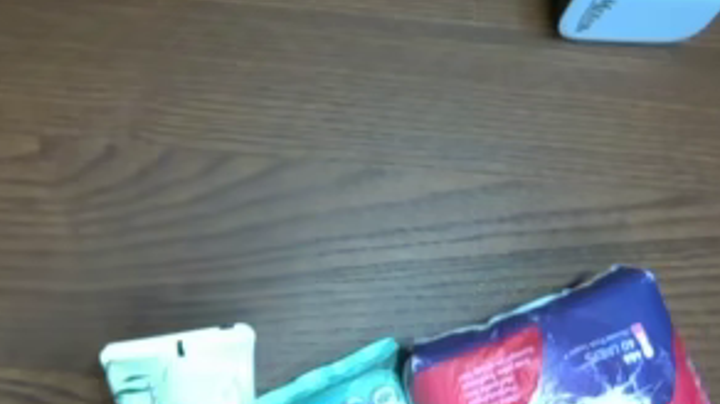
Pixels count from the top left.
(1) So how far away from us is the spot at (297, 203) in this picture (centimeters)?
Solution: 43.7 centimeters
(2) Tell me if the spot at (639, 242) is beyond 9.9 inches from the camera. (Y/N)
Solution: Y
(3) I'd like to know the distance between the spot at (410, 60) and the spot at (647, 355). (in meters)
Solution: 0.205 meters
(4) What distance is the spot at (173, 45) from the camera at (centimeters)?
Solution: 44.7 centimeters
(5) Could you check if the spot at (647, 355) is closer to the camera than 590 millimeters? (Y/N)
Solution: Y
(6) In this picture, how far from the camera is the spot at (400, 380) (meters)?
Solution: 0.392 meters
